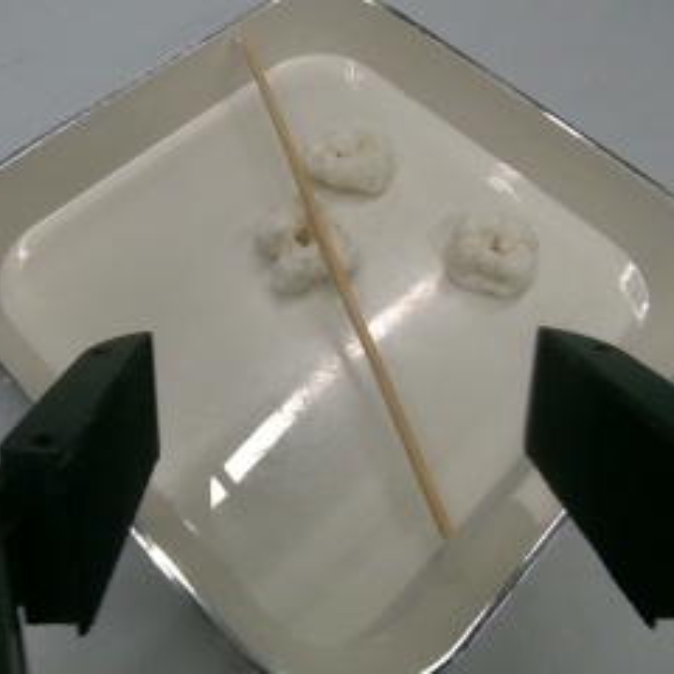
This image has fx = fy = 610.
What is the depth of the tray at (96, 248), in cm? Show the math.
Physical size ≈ 15.0 cm
Edge pixels: (125, 90), (558, 523)
Apparent size = √((558 - 125)² + (523 - 90)²) = 612 px
Distance from the camera = focal length × physical size / apparent size = 610 × 15.0 / 612 = 15.0 cm
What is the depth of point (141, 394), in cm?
9.1
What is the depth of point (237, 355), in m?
0.151
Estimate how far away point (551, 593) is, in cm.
13.1
